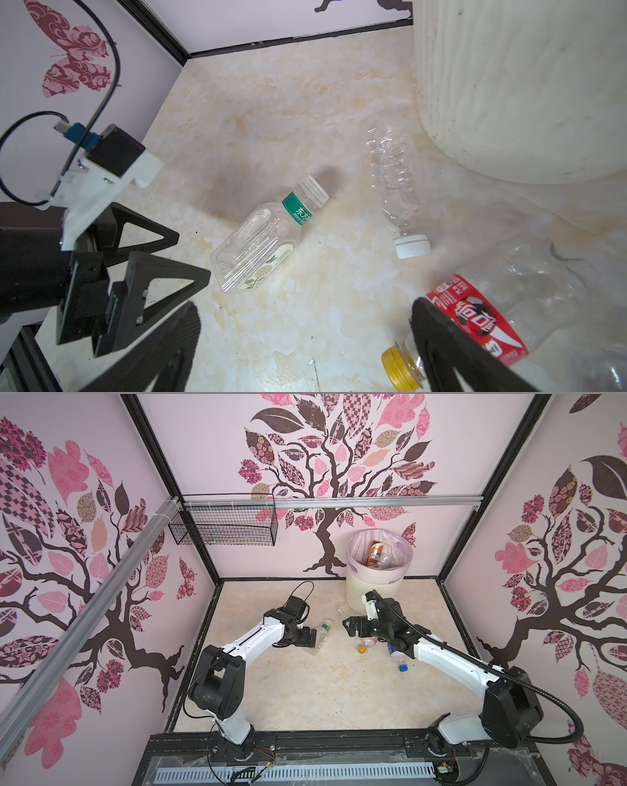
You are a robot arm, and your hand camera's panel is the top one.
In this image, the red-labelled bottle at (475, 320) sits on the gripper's right.
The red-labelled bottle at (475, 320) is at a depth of fifteen centimetres.
